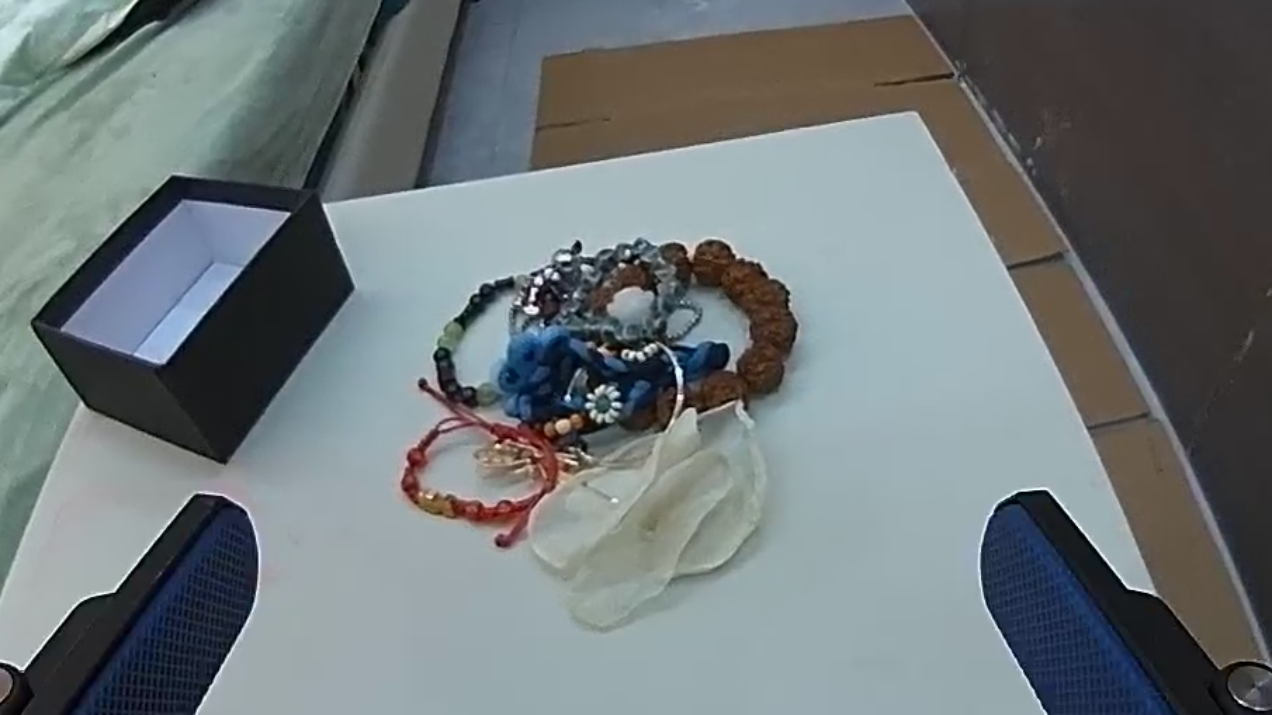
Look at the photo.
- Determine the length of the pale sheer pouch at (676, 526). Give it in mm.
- Estimated 83 mm.
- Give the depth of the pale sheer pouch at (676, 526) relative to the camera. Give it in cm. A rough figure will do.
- Close to 27 cm.
